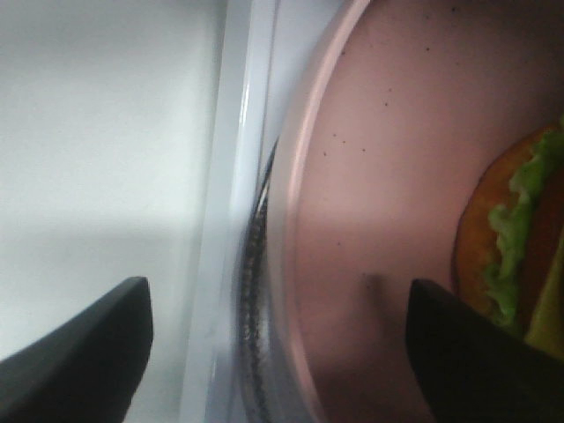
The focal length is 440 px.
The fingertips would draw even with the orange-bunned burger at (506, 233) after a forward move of 38 mm.
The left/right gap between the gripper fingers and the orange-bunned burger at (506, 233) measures 79 mm right.
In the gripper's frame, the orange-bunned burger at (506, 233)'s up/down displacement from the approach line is 4 mm up.
